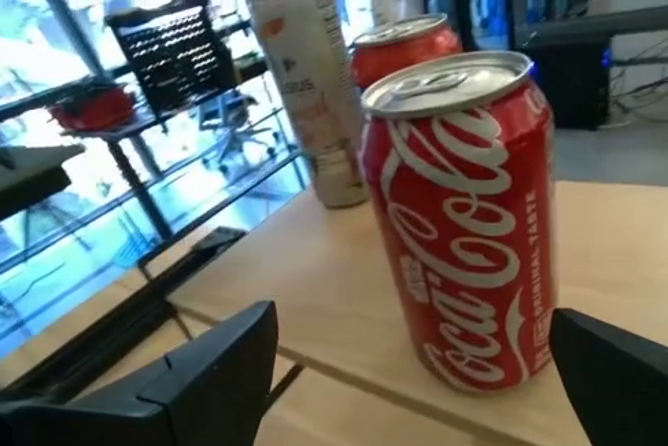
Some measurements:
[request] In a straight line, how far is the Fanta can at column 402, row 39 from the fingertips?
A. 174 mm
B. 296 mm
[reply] A
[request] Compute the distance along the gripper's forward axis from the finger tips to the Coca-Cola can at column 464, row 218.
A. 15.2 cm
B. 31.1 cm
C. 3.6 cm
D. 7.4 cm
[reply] C
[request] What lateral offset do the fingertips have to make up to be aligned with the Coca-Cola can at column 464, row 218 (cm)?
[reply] right by 1.3 cm
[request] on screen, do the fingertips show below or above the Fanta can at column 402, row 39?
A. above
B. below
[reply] B
